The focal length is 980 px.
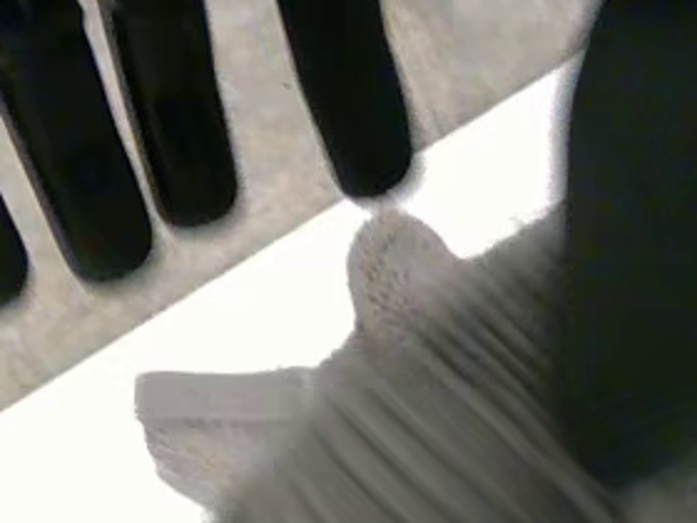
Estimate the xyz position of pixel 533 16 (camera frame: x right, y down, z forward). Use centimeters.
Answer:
(13.3, -17.5, 73.1)

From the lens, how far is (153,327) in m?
0.650

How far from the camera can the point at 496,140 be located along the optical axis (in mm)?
650

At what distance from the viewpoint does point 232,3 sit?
660 mm

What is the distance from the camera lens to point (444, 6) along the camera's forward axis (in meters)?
0.708

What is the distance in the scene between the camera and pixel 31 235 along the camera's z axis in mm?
639

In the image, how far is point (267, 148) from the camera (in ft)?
2.235

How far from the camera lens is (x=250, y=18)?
665 millimetres

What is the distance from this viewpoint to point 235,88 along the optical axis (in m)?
0.668

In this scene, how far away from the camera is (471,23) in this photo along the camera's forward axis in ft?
2.350

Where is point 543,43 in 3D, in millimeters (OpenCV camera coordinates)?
(141, -157, 736)
